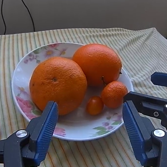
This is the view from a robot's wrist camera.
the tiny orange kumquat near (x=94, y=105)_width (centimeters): 2.3
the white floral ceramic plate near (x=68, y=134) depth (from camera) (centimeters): 15.7
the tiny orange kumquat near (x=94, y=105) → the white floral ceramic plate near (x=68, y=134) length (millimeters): 58
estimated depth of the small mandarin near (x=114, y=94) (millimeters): 191
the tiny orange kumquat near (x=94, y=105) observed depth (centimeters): 20.1
